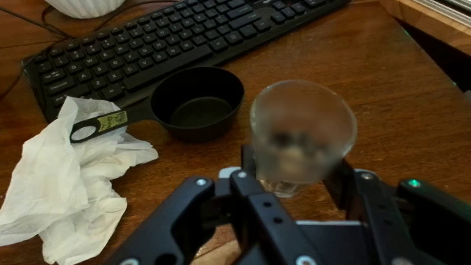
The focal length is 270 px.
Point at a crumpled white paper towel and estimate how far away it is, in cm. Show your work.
Pixel: (74, 176)
Edge pixels: (21, 154), (123, 214)
Span in the image = √((123 - 21)² + (214 - 154)²) = 118 px
Physical span ≈ 9.8 cm
Depth = focal length · physical span / span in the image = 270 · 9.8 / 118 = 22.4 cm
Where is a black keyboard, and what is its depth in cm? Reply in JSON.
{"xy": [147, 48], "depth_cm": 33.5}
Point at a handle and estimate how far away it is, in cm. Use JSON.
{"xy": [111, 122], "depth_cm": 24.8}
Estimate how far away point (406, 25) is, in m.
0.512
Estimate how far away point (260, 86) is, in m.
0.324
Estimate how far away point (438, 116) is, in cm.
29.6
